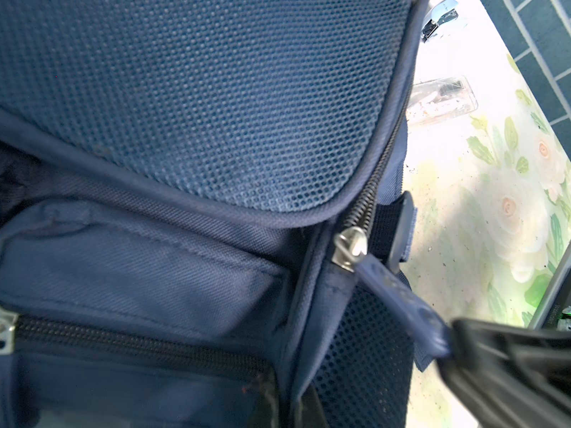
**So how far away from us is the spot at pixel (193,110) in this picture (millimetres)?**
Approx. 72 mm

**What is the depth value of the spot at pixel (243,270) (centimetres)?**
Approx. 9.1 cm

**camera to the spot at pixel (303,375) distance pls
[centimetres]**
Approx. 7.0 cm

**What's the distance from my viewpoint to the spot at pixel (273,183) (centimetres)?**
Approx. 7.3 cm

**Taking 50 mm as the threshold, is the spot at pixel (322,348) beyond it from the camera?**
Yes

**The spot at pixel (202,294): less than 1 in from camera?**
No

